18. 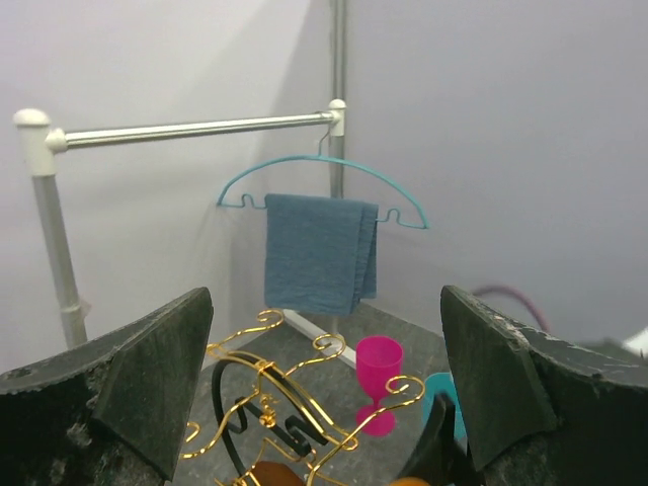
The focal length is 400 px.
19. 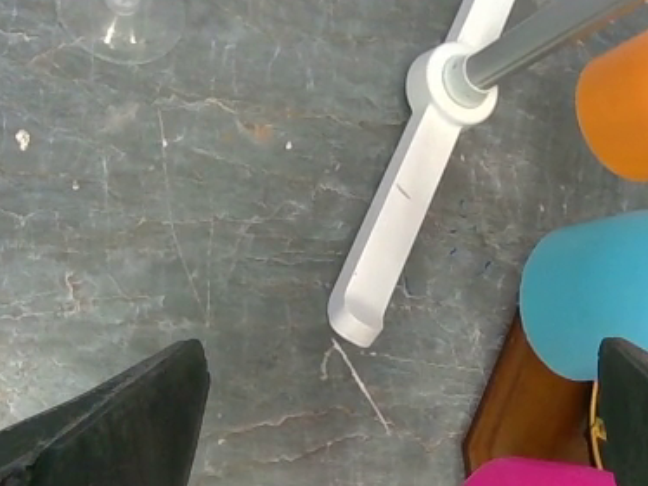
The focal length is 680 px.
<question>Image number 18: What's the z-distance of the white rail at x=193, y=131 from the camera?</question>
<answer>From the lens, the white rail at x=193, y=131 is about 20.3 inches away.</answer>
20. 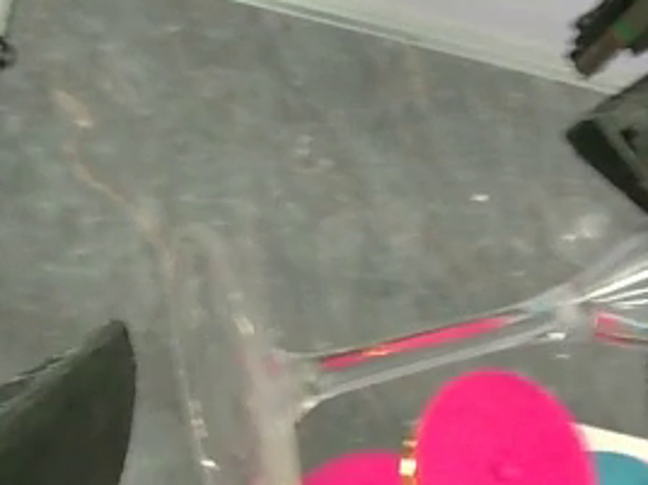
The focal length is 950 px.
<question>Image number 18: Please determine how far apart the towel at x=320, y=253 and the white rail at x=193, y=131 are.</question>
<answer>The estimated distance from the white rail at x=193, y=131 to the towel at x=320, y=253 is 13.3 inches.</answer>
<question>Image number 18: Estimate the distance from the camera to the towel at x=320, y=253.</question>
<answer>Looking through the camera, the towel at x=320, y=253 is about 30.0 inches away.</answer>
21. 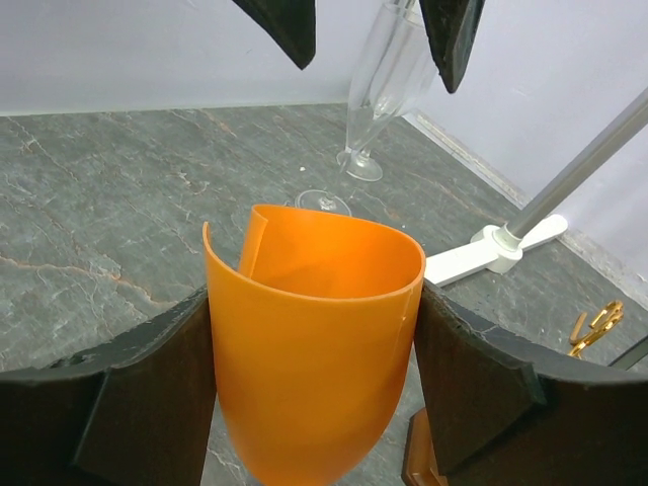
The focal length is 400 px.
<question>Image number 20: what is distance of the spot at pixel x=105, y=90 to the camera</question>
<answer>Seen from the camera, the spot at pixel x=105, y=90 lies at a depth of 27.8 inches.</answer>
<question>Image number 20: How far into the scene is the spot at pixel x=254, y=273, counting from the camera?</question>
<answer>The spot at pixel x=254, y=273 has a depth from the camera of 26.3 inches.</answer>
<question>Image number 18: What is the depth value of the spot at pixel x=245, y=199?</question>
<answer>The image puts the spot at pixel x=245, y=199 at a depth of 33.8 inches.</answer>
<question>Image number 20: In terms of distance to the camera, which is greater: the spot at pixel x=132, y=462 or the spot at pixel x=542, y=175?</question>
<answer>Between the spot at pixel x=132, y=462 and the spot at pixel x=542, y=175, the greater distance from the camera belongs to the spot at pixel x=542, y=175.</answer>
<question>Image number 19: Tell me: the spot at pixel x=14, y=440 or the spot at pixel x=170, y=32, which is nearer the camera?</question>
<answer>Of the two, the spot at pixel x=14, y=440 and the spot at pixel x=170, y=32, the one nearest the camera is the spot at pixel x=14, y=440.</answer>
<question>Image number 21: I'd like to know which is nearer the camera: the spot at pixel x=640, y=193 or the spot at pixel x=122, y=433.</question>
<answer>Weighing the spot at pixel x=640, y=193 against the spot at pixel x=122, y=433 for camera distance, the nearer is the spot at pixel x=122, y=433.</answer>
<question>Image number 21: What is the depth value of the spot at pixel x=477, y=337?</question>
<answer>Seen from the camera, the spot at pixel x=477, y=337 lies at a depth of 3.5 inches.</answer>
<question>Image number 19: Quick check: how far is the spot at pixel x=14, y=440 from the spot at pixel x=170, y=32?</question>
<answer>The 3D distance between the spot at pixel x=14, y=440 and the spot at pixel x=170, y=32 comes to 13.8 inches.</answer>
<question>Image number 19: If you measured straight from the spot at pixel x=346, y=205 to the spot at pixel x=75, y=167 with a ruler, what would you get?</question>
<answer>The direct distance between the spot at pixel x=346, y=205 and the spot at pixel x=75, y=167 works out to 6.1 inches.</answer>
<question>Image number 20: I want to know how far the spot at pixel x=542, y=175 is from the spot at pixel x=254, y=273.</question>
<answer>Measured point to point, the spot at pixel x=542, y=175 and the spot at pixel x=254, y=273 are 10.9 inches apart.</answer>
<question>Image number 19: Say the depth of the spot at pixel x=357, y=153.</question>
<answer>The z-distance from the camera to the spot at pixel x=357, y=153 is 17.2 inches.</answer>
